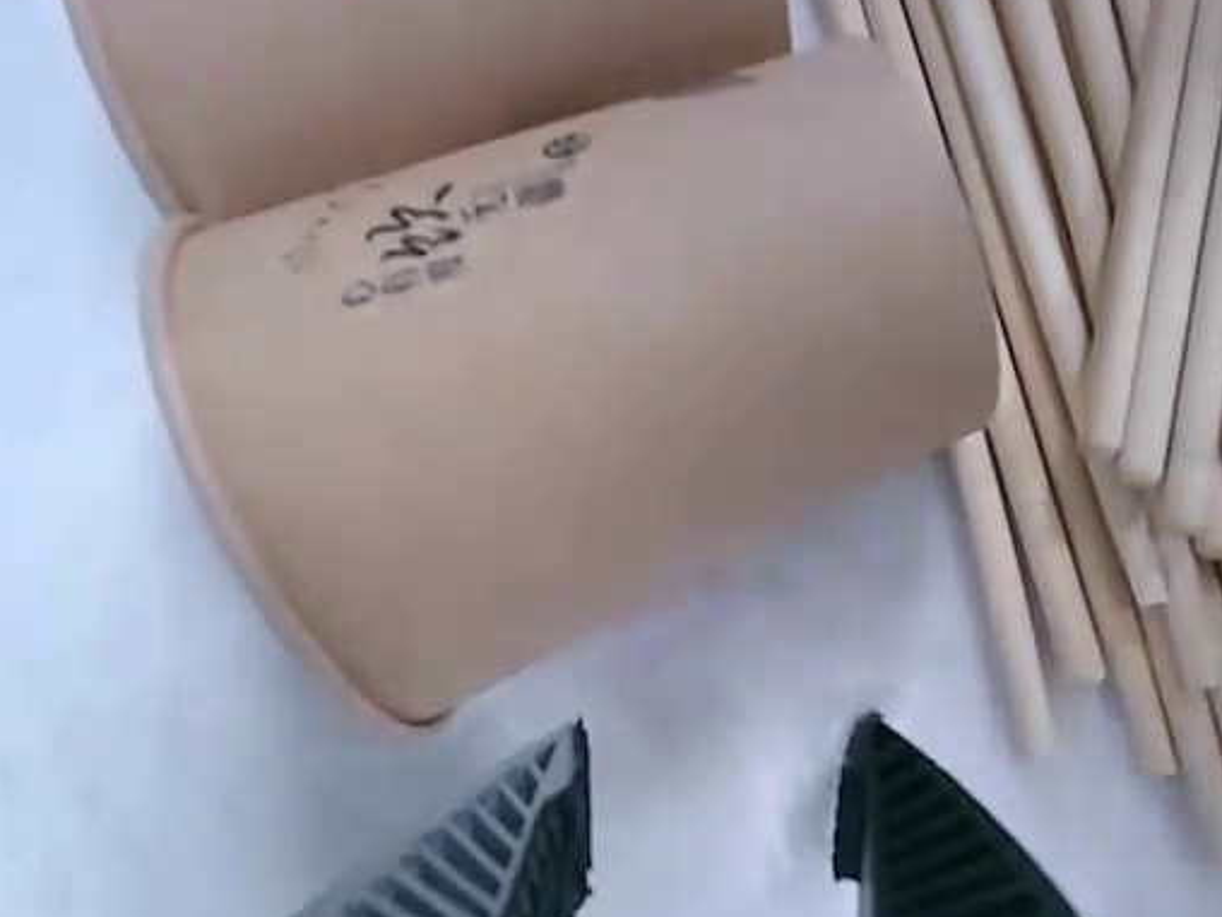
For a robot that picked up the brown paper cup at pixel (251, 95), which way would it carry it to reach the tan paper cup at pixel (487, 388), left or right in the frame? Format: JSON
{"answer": "right"}
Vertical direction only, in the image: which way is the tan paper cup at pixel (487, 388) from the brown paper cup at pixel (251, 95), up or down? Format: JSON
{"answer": "down"}
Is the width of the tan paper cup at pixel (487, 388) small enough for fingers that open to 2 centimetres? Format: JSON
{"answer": false}
